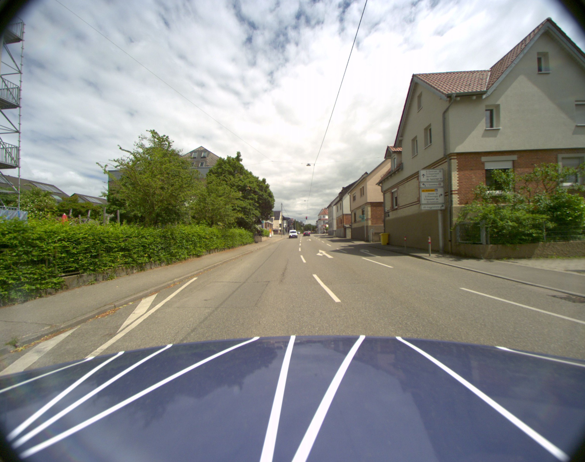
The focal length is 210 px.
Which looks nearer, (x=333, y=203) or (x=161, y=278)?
(x=161, y=278)

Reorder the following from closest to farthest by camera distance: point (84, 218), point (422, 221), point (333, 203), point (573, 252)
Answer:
point (573, 252)
point (422, 221)
point (84, 218)
point (333, 203)

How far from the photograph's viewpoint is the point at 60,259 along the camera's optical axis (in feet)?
17.0

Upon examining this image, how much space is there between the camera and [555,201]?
368 inches

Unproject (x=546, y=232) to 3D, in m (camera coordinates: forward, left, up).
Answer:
(9.07, -11.16, 0.01)

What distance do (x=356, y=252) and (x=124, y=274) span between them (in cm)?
1211

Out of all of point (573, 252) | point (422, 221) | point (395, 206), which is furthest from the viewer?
point (395, 206)

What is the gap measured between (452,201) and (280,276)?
10.0 m

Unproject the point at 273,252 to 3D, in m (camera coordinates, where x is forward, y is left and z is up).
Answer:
(16.72, 1.61, -1.54)

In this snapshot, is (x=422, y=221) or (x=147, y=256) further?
(x=422, y=221)

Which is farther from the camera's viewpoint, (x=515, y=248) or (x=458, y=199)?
(x=458, y=199)

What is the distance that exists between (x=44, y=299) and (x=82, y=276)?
998 millimetres

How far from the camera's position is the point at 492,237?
9602mm

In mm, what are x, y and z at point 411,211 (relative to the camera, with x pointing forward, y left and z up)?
(14950, -8563, 1585)

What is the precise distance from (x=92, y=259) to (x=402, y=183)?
18.3 m

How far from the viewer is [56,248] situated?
509cm

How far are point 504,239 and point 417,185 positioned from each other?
6.09 meters

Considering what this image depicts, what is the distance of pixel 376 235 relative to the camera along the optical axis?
75.4 ft

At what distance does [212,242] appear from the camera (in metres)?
13.7

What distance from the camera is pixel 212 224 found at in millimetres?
15999

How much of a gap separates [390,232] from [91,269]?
19.3 meters

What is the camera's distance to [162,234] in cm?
925

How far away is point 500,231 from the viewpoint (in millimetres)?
9332
